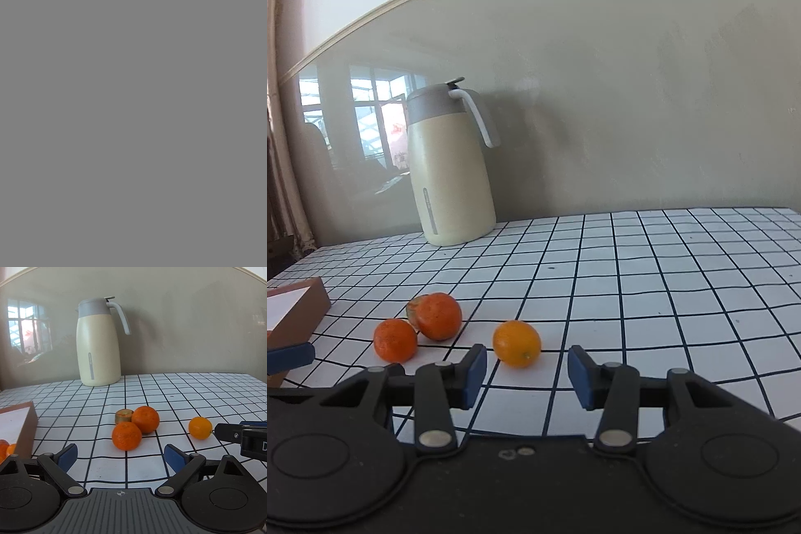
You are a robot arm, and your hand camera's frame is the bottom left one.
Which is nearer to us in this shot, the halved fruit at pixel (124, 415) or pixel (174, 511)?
pixel (174, 511)
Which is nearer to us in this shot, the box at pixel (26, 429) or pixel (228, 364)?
box at pixel (26, 429)
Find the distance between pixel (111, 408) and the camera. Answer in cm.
31.8
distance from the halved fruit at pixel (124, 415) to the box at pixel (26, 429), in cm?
15.7
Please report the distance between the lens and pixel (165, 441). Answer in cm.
21.3
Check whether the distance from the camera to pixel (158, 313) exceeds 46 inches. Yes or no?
No
